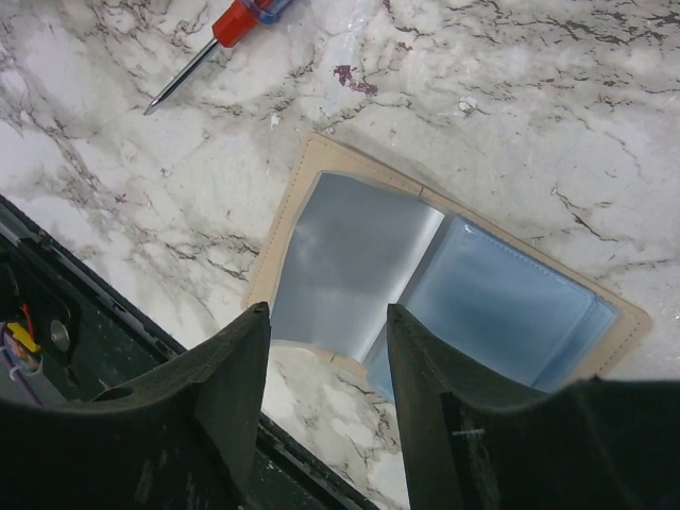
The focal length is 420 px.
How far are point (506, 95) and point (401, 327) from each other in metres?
0.107

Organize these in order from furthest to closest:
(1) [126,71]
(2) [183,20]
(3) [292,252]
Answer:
(1) [126,71] > (2) [183,20] > (3) [292,252]

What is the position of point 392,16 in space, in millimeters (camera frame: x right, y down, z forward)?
(21, -104, 179)

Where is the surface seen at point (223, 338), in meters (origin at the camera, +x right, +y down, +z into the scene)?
(-0.031, 0.021, 0.108)

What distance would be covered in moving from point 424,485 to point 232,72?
0.727 feet

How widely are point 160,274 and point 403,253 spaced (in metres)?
0.191

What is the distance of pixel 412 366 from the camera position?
9.1 cm

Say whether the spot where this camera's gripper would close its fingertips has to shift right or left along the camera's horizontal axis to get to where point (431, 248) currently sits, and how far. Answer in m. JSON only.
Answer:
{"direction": "right", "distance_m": 0.045}

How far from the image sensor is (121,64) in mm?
272

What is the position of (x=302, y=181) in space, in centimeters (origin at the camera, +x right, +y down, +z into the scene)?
(-2.2, -4.0, 21.8)

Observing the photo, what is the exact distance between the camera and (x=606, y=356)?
160mm

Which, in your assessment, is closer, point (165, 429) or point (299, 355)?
point (165, 429)

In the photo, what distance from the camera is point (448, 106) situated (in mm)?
174

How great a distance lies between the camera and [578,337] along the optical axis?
6.24 inches

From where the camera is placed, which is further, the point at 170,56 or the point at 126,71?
the point at 126,71

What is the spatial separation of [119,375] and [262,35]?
0.285m

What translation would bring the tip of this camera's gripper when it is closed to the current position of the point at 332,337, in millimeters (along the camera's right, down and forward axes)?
(0, 21, 65)

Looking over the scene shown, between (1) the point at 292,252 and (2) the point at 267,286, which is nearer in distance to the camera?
(1) the point at 292,252

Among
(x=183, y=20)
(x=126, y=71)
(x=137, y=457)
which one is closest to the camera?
(x=137, y=457)

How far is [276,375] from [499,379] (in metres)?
0.198

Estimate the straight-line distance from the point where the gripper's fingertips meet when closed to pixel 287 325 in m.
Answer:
0.056

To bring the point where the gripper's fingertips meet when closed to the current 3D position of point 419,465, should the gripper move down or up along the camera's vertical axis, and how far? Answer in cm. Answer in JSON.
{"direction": "down", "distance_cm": 2.3}

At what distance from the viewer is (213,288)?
27.1 centimetres

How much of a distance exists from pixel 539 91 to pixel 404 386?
0.124m

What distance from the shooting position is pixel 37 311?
0.390 m

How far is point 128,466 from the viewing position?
0.055 m

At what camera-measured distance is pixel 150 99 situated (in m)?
0.265
